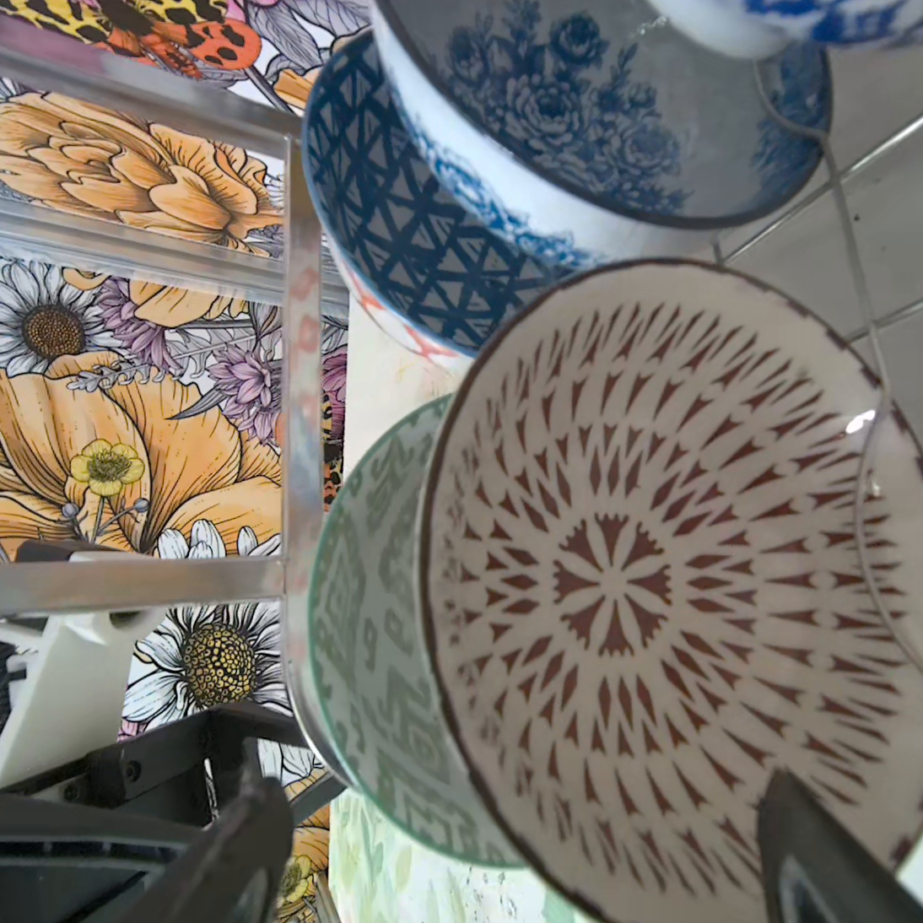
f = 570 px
Q: Could you tell me how far to the left or right the bowl at <601, 135> is from the fingers?
A: 28 millimetres right.
Q: Advance the TCP 300 millimetres along its approach direction: would it remain short of the bowl at <601, 135>?
A: No
Q: Relative to the claw's center line in the wrist camera, how far up or down is the bowl at <601, 135>?
A: Just 99 millimetres up.
